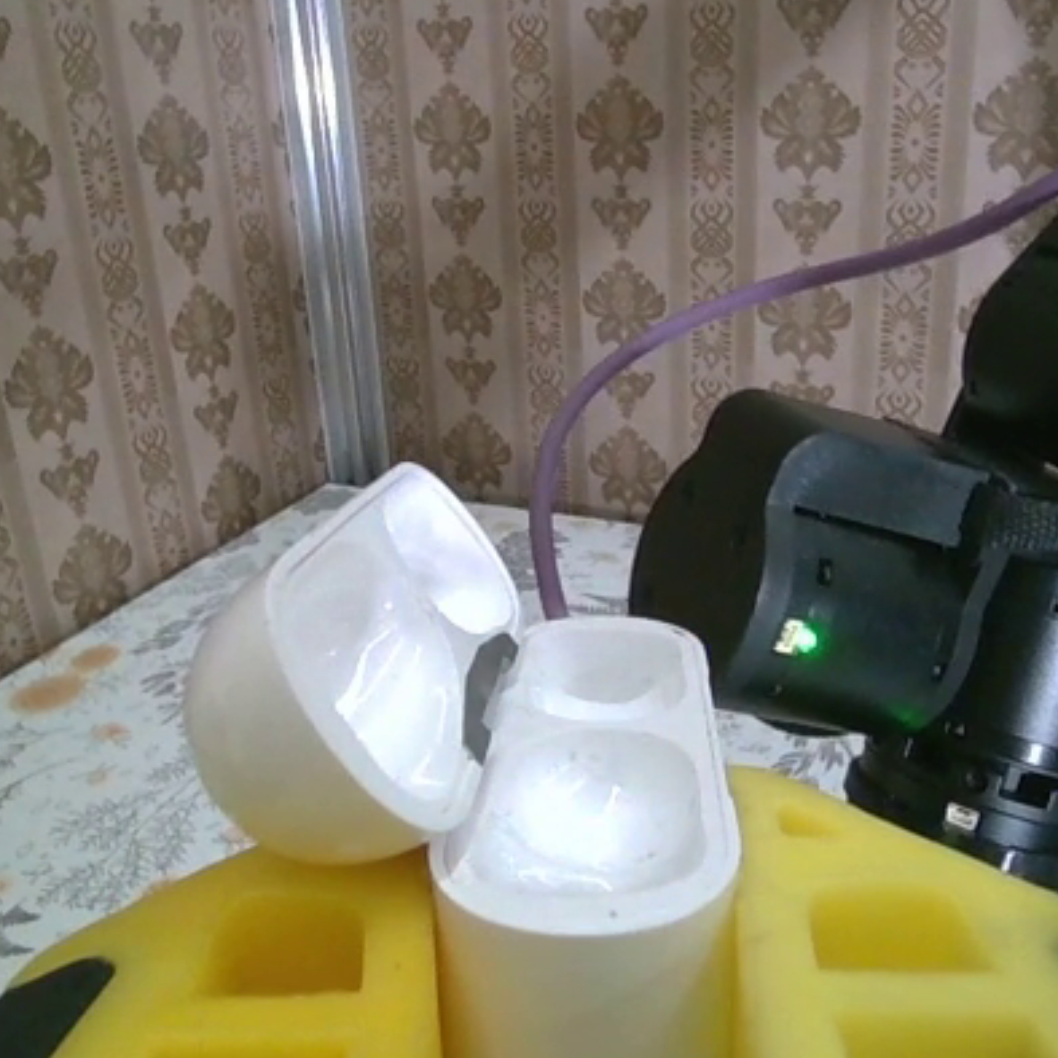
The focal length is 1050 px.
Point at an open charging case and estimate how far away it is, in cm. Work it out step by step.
Location: (575, 817)
Edge pixels: (306, 538), (722, 1045)
Apparent size = √((722 - 306)² + (1045 - 538)²) = 656 px
Actual size ≈ 4.4 cm
Depth = focal length × actual size / apparent size = 1050 × 4.4 / 656 = 7.0 cm
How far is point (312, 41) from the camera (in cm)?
83.2
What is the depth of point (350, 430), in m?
0.940
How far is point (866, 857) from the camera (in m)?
0.072
